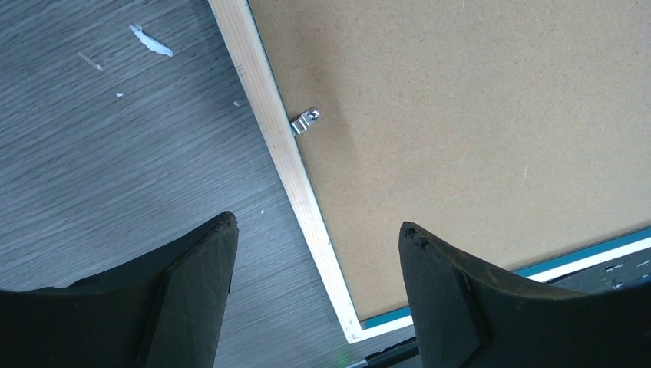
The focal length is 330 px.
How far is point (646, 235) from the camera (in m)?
0.281
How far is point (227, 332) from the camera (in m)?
0.277
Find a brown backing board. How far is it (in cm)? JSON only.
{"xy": [477, 138], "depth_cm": 21.2}
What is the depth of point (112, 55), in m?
0.153
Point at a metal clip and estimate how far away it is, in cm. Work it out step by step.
Location: (308, 116)
Edges: (292, 131), (318, 109)
Size in the image = sqrt((318 - 292)^2 + (131 - 109)^2) = 34 px
Real size: about 1.8 cm
Depth = focal length * real size / size in the image = 330 * 1.8 / 34 = 17.5 cm
